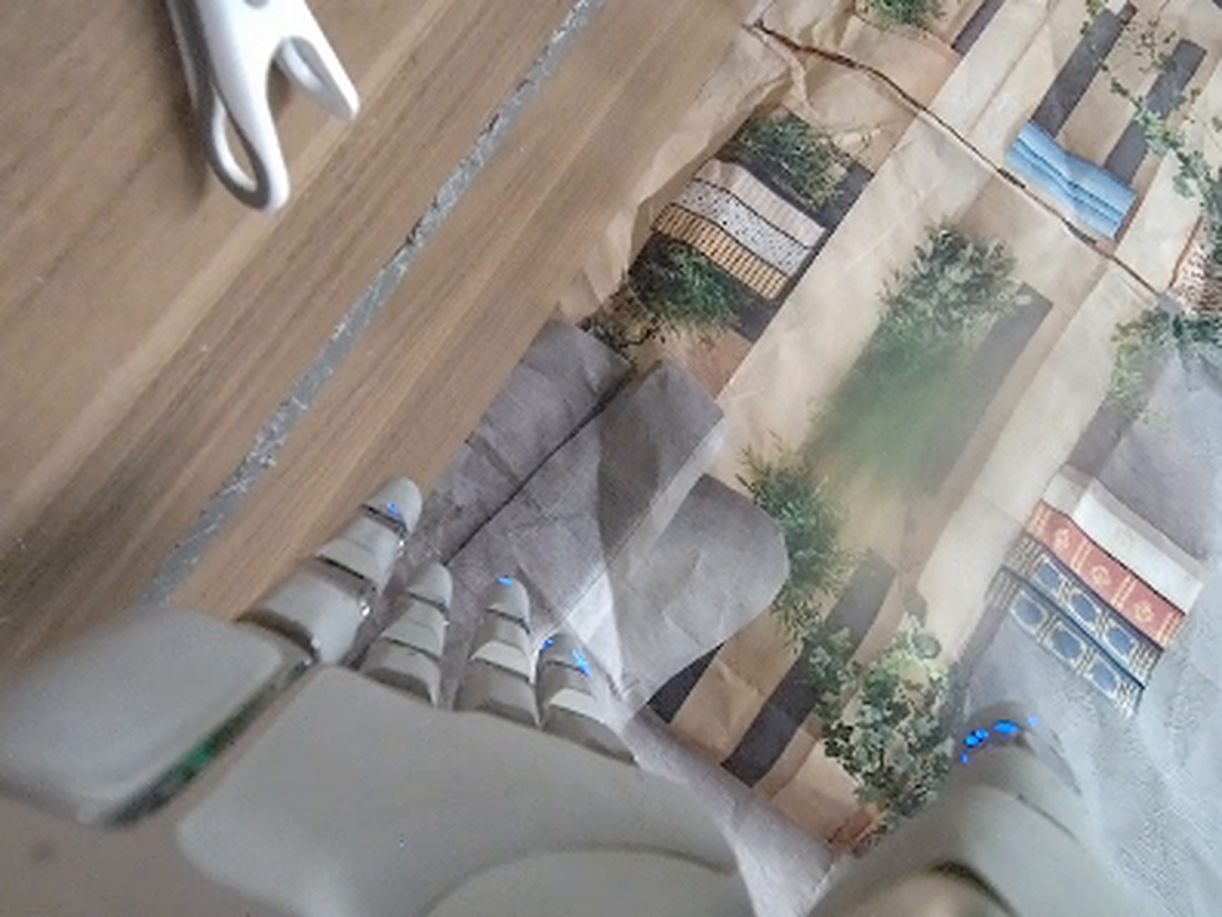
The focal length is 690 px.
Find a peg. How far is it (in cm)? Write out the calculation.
Location: (253, 69)
Edges: (193, 98), (338, 58)
Size in pixels = sqrt((338 - 193)^2 + (98 - 58)^2) = 150 px
True size ≈ 3.1 cm
Distance = focal length * true size / size in pixels = 690 * 3.1 / 150 = 14.3 cm
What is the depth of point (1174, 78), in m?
0.68
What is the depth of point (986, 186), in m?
0.61
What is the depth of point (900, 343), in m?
0.57
